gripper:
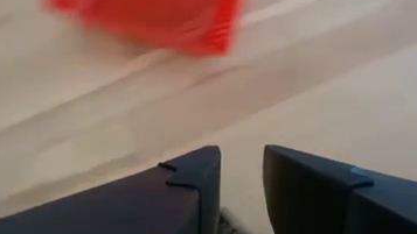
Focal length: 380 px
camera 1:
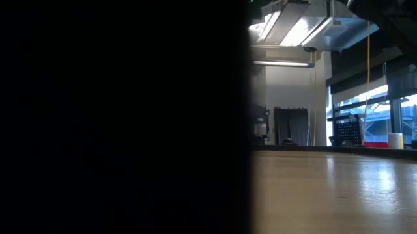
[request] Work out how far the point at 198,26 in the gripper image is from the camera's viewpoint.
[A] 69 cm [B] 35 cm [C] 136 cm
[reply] B
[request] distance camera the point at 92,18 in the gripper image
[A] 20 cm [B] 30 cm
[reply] B
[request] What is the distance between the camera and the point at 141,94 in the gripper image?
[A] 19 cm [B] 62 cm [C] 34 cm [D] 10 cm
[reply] C
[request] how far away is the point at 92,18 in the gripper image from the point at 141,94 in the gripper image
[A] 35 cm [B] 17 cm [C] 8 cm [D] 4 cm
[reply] C
